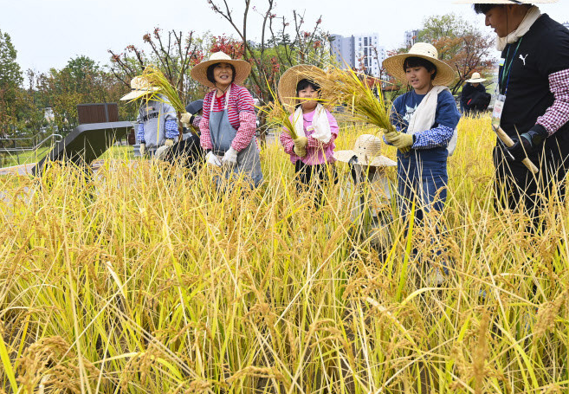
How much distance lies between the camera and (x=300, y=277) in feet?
5.26

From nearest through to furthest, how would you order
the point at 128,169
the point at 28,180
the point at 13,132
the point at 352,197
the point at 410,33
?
1. the point at 352,197
2. the point at 28,180
3. the point at 128,169
4. the point at 13,132
5. the point at 410,33

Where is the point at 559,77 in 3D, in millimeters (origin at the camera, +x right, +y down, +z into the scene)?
(1261, -547, 2061)

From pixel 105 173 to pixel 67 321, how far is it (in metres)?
1.61

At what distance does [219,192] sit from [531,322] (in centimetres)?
173

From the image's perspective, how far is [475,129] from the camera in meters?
6.02

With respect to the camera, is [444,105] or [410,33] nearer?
[444,105]

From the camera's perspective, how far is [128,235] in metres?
2.11

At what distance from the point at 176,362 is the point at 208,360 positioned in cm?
21

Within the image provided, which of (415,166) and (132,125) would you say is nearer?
(415,166)

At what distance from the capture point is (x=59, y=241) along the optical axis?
5.35ft

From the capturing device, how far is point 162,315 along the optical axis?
54.2 inches

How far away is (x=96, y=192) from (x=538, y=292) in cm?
239

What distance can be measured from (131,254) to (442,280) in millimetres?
1381

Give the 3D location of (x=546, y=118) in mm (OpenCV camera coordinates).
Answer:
(1212, -365, 2082)

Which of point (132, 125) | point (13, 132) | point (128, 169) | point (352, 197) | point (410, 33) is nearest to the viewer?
point (352, 197)

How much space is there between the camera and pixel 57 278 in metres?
1.50

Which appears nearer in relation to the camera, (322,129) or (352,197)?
(352,197)

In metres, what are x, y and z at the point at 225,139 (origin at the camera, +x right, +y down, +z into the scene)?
(-0.50, -0.48, 3.70)

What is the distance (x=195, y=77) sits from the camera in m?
4.09

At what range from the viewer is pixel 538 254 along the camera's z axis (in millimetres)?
1405

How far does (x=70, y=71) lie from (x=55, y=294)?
30816mm

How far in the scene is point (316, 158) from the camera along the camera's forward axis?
3163mm
